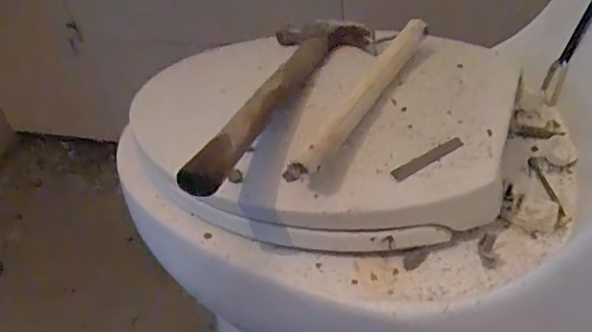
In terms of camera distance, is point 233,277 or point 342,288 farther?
point 233,277

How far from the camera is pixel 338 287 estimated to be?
1.336 feet

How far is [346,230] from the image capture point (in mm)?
412

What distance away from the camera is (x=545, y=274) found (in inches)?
11.68

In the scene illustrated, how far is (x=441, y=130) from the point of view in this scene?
44.4 cm

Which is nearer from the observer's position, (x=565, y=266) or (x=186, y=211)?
(x=565, y=266)

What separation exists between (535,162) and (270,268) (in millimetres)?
281

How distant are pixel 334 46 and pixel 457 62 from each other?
0.13m

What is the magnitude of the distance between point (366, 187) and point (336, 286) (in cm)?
8.4

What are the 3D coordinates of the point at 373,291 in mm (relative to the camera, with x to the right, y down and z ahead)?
(62, 101, 402)

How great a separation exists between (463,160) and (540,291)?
14.3 centimetres

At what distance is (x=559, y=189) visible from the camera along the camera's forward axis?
1.517 ft

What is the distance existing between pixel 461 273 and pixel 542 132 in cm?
21.7

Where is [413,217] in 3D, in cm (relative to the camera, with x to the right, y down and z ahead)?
(9.3, 4.1, 39.9)

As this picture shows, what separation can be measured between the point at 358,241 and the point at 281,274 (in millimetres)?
70

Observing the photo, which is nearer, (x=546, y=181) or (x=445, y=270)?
(x=445, y=270)

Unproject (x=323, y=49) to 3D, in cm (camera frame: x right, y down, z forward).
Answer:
(3.1, -12.9, 55.2)

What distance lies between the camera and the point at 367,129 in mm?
447

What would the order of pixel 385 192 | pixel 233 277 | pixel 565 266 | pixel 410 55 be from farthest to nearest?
pixel 410 55
pixel 233 277
pixel 385 192
pixel 565 266

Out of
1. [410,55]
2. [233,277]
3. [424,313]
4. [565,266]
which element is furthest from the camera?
[410,55]

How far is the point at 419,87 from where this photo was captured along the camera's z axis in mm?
492

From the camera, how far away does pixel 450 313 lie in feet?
1.14

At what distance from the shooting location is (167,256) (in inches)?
21.50
